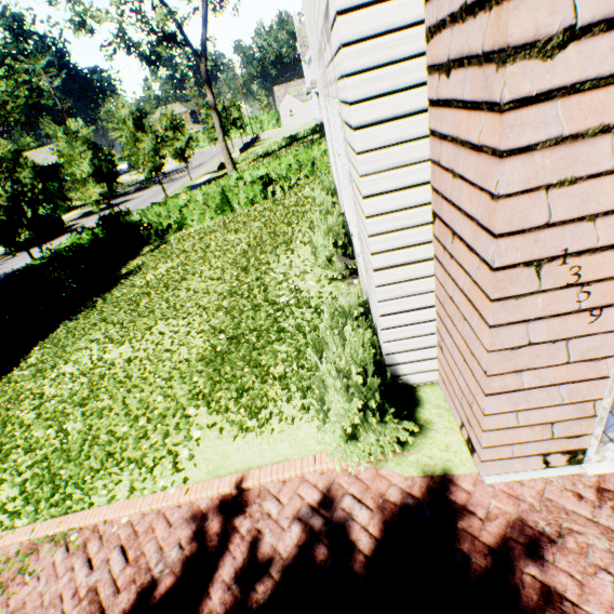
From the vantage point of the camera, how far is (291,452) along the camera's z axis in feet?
13.2

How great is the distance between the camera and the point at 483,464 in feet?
9.21

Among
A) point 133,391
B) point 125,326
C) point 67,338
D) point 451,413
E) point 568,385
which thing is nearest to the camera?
point 568,385

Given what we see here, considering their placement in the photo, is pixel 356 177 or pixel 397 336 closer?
pixel 356 177

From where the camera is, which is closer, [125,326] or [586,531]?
[586,531]

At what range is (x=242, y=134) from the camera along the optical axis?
76716 millimetres

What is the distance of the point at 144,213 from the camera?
1633 centimetres

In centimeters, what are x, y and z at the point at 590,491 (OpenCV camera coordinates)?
(237, 155, 286)

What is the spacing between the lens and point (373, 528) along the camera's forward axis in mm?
3060

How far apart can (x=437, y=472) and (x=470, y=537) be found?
1.98 feet

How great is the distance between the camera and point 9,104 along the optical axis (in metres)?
31.4

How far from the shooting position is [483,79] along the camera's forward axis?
1.66m

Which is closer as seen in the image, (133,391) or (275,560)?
(275,560)

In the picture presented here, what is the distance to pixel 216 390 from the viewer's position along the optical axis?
509 cm

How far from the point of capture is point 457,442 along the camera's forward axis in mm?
3461

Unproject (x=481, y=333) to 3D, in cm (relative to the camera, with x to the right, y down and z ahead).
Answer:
(114, 18, 226)

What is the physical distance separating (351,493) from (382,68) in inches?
142

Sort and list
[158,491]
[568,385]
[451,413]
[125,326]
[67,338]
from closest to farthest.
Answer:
[568,385]
[451,413]
[158,491]
[125,326]
[67,338]

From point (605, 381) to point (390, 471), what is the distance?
2004mm

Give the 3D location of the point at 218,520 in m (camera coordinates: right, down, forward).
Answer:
(-0.94, 2.28, 3.59)

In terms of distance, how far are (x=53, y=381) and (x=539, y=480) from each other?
29.4ft

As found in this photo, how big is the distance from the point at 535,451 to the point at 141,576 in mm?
3851

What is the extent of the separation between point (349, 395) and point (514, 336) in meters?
1.42
